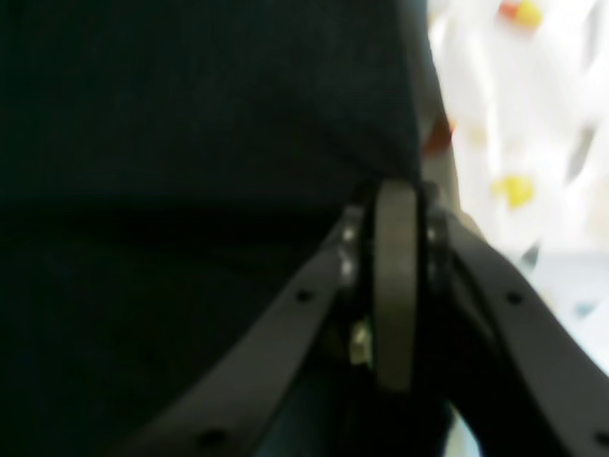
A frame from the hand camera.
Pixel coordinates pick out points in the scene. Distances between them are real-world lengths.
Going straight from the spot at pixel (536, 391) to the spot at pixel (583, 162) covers 9.0 centimetres.
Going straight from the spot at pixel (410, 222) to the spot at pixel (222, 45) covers 8.7 centimetres.
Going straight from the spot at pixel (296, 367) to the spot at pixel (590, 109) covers 10.8 centimetres.
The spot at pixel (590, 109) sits 12.3 centimetres from the camera.
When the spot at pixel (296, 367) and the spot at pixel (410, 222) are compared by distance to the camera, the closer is the spot at pixel (296, 367).
